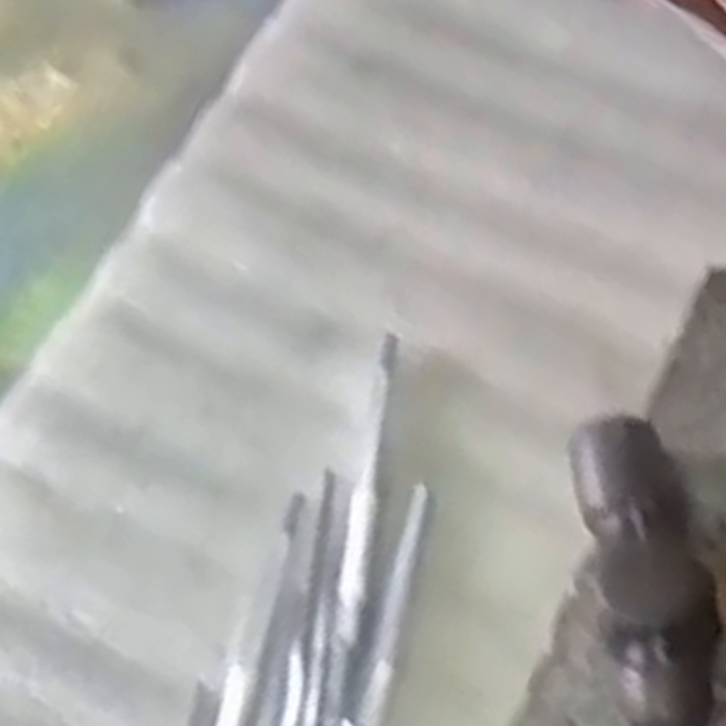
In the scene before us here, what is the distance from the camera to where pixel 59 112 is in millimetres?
450

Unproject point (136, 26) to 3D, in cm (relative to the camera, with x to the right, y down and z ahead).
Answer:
(-6.6, -9.9, 46.3)

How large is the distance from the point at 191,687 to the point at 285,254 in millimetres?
118

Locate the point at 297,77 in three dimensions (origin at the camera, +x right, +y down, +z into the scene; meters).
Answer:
(-0.019, -0.082, 0.445)

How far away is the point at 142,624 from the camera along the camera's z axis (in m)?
0.377

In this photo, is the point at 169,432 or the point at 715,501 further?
the point at 169,432

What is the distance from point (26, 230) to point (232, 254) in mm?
58

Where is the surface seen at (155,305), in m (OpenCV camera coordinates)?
(-0.054, -0.015, 0.415)

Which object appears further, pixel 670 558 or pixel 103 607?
pixel 103 607

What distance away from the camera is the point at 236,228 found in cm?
42.5

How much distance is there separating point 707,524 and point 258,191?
0.565 feet

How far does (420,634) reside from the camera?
0.374 metres

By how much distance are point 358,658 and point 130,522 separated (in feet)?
0.219

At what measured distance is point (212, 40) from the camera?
1.503 feet

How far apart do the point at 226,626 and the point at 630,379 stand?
117 mm

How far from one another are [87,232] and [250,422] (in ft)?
0.249

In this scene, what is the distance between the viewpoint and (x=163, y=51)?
1.500 feet

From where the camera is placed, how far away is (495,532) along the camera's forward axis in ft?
1.256

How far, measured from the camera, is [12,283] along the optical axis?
0.427m

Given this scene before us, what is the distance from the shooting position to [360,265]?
16.48 inches

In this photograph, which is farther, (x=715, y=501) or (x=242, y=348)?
(x=242, y=348)
